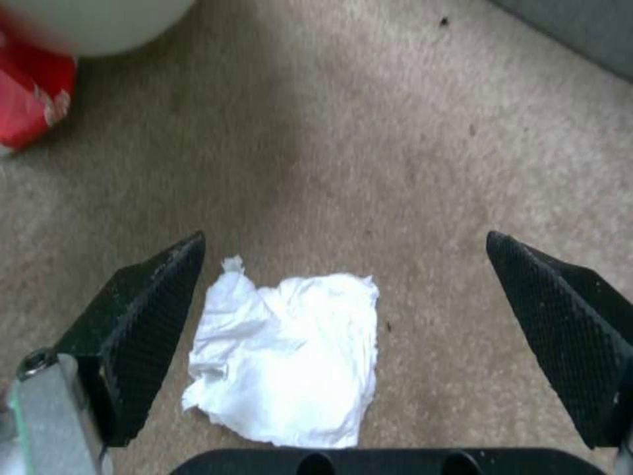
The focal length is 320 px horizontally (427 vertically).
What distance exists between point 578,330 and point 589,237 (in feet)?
0.751

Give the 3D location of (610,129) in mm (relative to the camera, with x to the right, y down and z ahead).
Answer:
(255, -70, 281)

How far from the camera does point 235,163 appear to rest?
0.254 metres

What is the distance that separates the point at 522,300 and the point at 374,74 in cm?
22.3

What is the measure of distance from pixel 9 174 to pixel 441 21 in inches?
14.81

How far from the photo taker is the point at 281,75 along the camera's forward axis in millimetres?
280

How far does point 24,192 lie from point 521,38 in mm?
434

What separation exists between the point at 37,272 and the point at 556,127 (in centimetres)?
41.6

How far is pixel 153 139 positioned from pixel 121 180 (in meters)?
0.034

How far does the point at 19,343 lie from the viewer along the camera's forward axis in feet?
0.679

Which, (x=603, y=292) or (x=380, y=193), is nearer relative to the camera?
(x=603, y=292)

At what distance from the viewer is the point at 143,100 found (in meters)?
0.266

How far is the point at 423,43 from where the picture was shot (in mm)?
300

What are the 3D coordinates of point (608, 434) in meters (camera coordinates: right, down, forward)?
(0.067, 0.035, 0.074)

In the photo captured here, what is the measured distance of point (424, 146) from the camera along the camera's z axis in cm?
27.0

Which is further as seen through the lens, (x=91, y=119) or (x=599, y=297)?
(x=91, y=119)

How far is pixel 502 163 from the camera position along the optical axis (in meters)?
0.269

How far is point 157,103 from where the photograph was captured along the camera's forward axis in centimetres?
26.7

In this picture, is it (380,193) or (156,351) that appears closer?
(156,351)

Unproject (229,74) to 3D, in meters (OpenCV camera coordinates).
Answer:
(-0.078, -0.105, 0.277)

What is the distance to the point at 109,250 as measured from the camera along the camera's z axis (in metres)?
0.229
